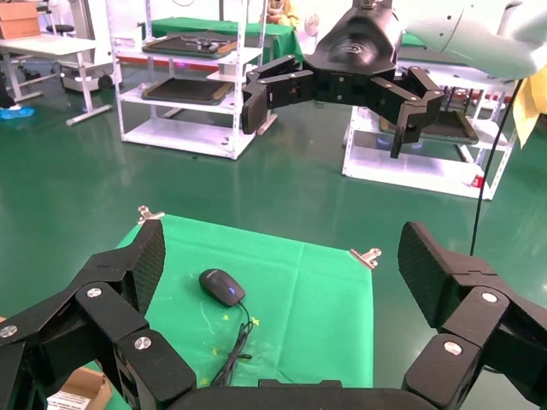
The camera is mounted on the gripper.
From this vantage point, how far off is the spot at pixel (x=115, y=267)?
approx. 117 mm

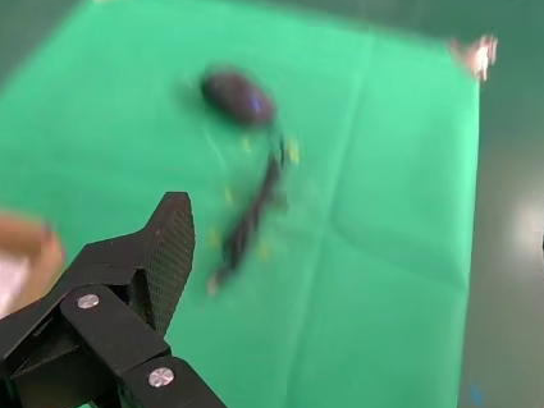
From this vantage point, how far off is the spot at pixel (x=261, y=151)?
approx. 661 mm

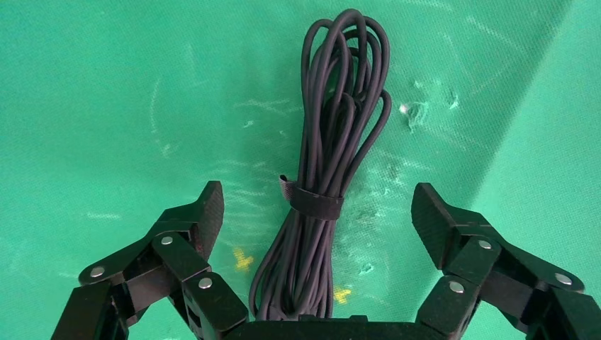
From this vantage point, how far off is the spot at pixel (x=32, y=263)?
approx. 182 mm

